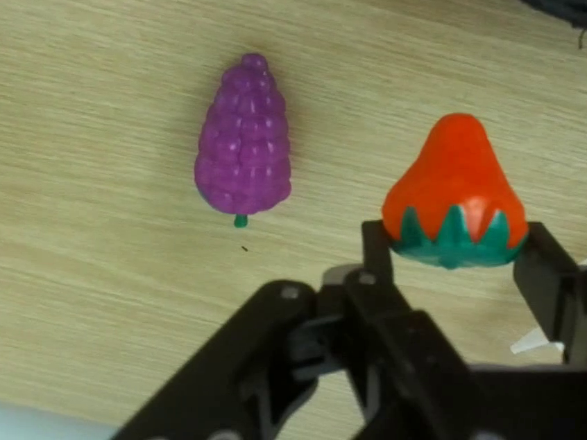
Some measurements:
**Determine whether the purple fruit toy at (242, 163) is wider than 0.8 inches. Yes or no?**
Yes

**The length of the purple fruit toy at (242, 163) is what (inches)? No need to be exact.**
3 inches

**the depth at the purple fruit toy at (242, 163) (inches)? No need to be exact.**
9 inches

